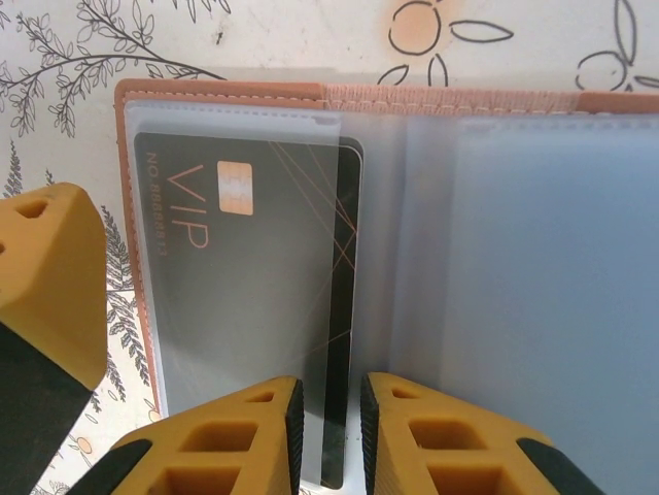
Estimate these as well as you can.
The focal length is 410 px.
**Question:** What's the depth to pixel (621, 448)?
**Answer:** 2.9 inches

**Question:** How much is the distance from pixel (621, 448) to pixel (125, 443)?
**Answer:** 3.4 inches

**Question:** Which of the two, pixel (328, 230) or pixel (125, 443), is further from the camera?
**Answer:** pixel (328, 230)

**Question:** From the viewpoint of this shot, is pixel (70, 413) under 7 inches away?
**Answer:** yes

**Question:** Has pixel (43, 270) got more than 3.5 inches of space between it and the camera?
**Answer:** no

**Question:** Work out how far pixel (466, 119) is from the camera's viewpoint.
**Answer:** 2.9 inches

